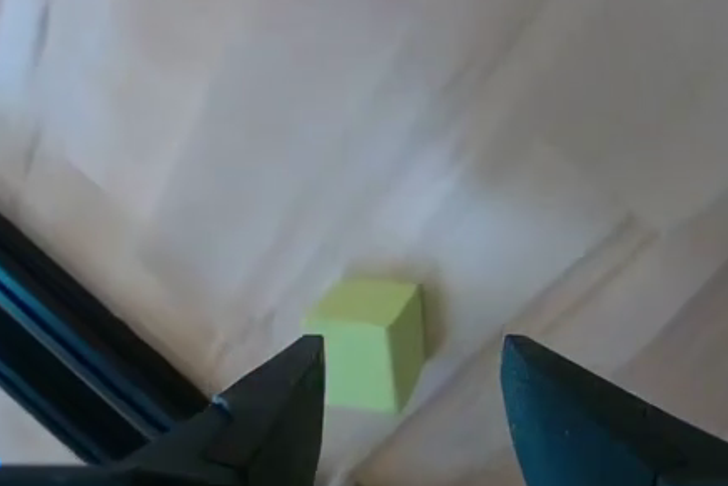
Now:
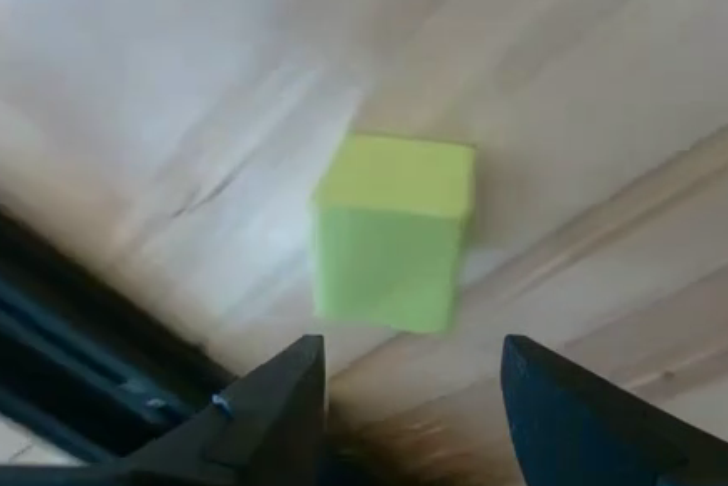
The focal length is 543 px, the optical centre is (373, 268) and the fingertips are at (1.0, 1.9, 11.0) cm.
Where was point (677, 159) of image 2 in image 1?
[554, 285]
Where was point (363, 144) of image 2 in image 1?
[350, 285]
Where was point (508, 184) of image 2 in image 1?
[445, 309]
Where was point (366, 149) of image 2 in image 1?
[352, 287]
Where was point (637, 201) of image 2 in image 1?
[536, 318]
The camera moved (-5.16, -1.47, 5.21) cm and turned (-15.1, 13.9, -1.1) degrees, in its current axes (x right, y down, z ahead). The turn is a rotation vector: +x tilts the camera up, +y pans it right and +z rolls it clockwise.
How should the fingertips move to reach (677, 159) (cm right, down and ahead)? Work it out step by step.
Match in image 1: (554, 285)
Lens distortion: small
Corrected for the turn = (554, 285) rotated by (15.1, -13.9, 1.1) degrees = (419, 144)
Parallax in x = 419 - 677 = -258 px
Pixels from centre = 419 - 373 = 46 px
Depth = (focal length * move right - pixels from centre * move ahead) / parallax = (543 * (-5.16) - 46 * 5.21) / (-258) = (-2801.88 - 239.66) / (-258) = -3041.54 / (-258) = 11.8 cm
Right of the camera = (x - centre x) * depth / focal length = (677 - 373) * 11.8 / 543 = 6.6 cm
Down from the camera = (y - centre y) * depth / focal length = (159 - 268) * 11.8 / 543 = -2.4 cm
From the fingertips = (right, down, depth) - fingertips = (6.6, -2.4, 11.8) - (1.0, 1.9, 11.0) = (5.6, -4.3, 0.8) cm
Would closing now pinch that exact spot? no
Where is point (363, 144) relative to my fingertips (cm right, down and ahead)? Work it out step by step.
Match in image 1: (350, 285)
Lens distortion: small
Corrected for the turn = (350, 285) rotated by (15.1, -13.9, 1.1) degrees = (212, 135)
Parallax in x = 212 - 363 = -151 px
Pixels from centre = 212 - 373 = -161 px
Depth = (focal length * move right - pixels from centre * move ahead) / parallax = (543 * (-5.16) - (-161) * 5.21) / (-151) = (-2801.88 - (-838.81)) / (-151) = -1963.07 / (-151) = 13.0 cm
Right of the camera = (x - centre x) * depth / focal length = (363 - 373) * 13.0 / 543 = -0.2 cm
Down from the camera = (y - centre y) * depth / focal length = (144 - 268) * 13.0 / 543 = -3.0 cm
From the fingertips = (right, down, depth) - fingertips = (-0.2, -3.0, 13.0) - (1.0, 1.9, 11.0) = (-1.2, -4.9, 2.0) cm
Would closing now pinch that exact spot? no
